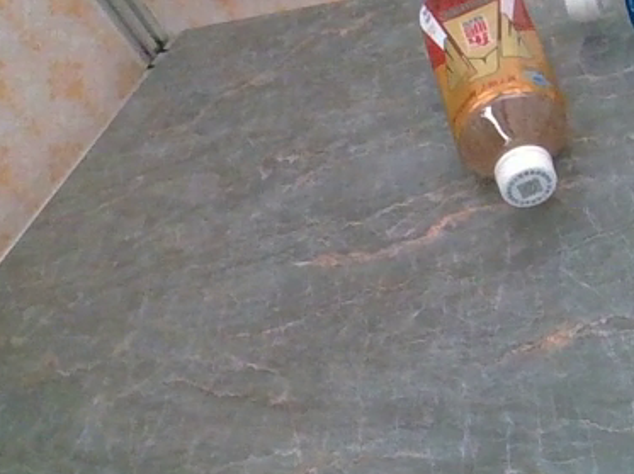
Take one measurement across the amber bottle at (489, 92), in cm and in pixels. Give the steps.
Actual size: about 6.3 cm
Edge pixels: (444, 108), (552, 72)
Apparent size = sqrt((552 - 444)^2 + (108 - 72)^2) = 114 px
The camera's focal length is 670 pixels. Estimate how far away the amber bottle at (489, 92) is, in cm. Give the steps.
Distance from the camera = focal length * actual size / apparent size = 670 * 6.3 / 114 = 37.0 cm
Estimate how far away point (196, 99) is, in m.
0.663
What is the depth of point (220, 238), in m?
0.507
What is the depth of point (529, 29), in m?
0.399
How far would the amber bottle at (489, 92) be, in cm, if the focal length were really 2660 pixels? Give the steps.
Distance from the camera = focal length * actual size / apparent size = 2660 * 6.3 / 114 = 147.0 cm
